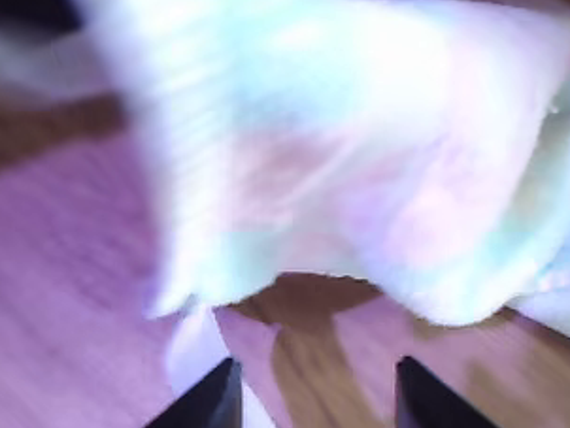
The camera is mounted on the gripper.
Question: Tell me the distance from the viewpoint to point (100,2). [m]
Answer: 0.114 m.

Question: Is point (519,340) further back in the scene than point (182,421)?
Answer: Yes.

Question: How far back from the lens is point (336,306)? [m]
Answer: 0.331 m.

